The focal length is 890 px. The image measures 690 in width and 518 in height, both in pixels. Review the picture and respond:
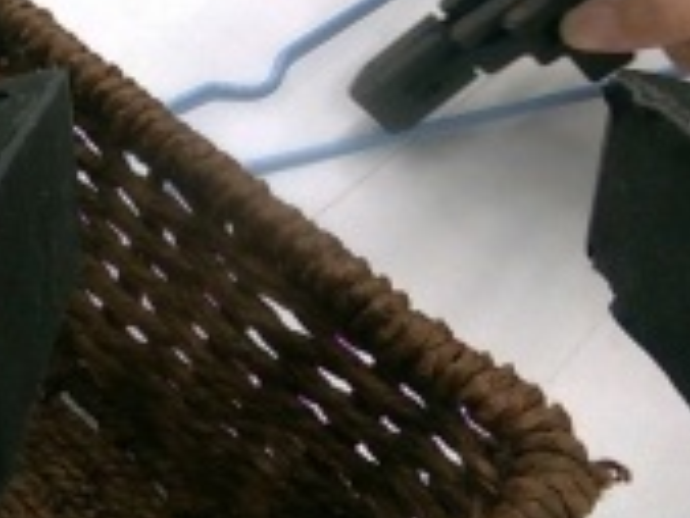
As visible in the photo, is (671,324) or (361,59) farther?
(361,59)

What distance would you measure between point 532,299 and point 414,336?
0.168 m

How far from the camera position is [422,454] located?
15.0 centimetres

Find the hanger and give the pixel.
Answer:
[336,30]

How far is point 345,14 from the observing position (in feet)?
1.206

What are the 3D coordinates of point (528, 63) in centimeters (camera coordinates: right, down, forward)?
(7.6, -8.2, 37.3)

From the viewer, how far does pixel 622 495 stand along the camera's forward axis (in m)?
0.264

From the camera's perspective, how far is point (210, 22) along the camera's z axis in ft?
1.143

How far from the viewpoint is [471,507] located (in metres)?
0.139

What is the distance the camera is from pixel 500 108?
13.88 inches

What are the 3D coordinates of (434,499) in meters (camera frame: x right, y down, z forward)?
(0.015, 0.040, 0.152)

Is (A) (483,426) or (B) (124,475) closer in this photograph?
(A) (483,426)

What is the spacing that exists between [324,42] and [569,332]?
0.491 feet

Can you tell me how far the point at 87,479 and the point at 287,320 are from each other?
0.098 meters

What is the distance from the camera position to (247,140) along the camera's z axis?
0.315 m

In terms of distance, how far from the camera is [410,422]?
148 millimetres

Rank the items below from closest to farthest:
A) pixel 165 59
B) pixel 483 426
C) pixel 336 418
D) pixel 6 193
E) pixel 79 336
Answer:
pixel 6 193 → pixel 483 426 → pixel 336 418 → pixel 79 336 → pixel 165 59

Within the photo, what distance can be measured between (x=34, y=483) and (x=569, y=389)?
0.160 metres
